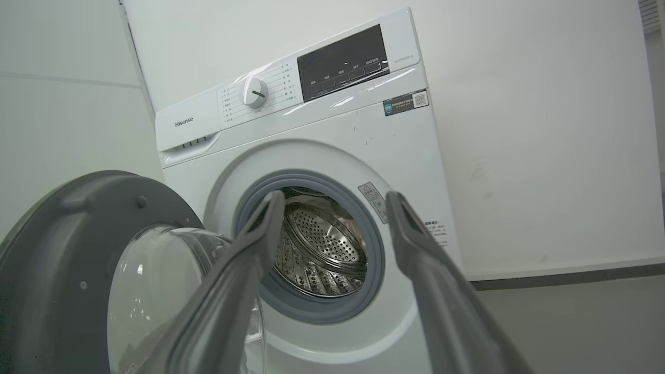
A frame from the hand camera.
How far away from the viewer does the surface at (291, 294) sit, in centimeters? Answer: It's 61.7 cm away.
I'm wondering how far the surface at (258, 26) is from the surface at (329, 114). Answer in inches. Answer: That's roughly 34.7 in.
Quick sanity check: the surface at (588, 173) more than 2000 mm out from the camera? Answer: nope
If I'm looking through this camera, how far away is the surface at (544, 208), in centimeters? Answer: Roughly 87.5 cm.
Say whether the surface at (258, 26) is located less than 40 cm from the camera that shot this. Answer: nope
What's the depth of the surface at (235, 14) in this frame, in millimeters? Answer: Somewhere near 1087 mm.
